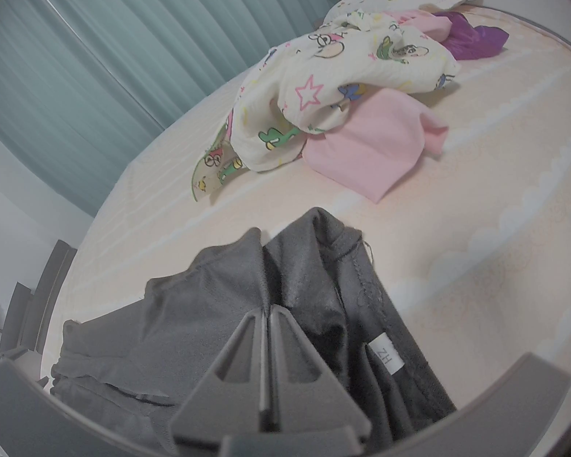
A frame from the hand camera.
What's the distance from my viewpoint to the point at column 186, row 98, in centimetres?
around 107.2 cm
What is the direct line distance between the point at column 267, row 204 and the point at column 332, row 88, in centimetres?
around 11.1 cm
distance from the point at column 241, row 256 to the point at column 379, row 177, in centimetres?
around 11.2 cm
